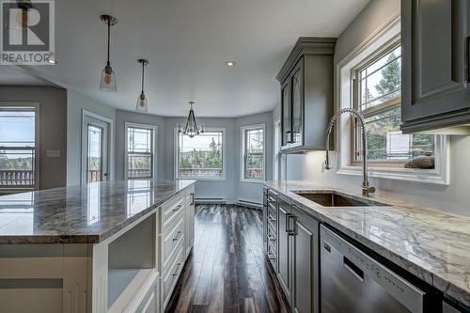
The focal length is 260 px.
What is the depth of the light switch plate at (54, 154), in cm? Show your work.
Opposite edges: (46, 153), (60, 154)
True size ≈ 24.7 cm
Size in the image = √((60 - 46)² + (154 - 153)²) = 14 px
Distance = focal length · true size / size in the image = 260 · 24.7 / 14 = 458.7 cm
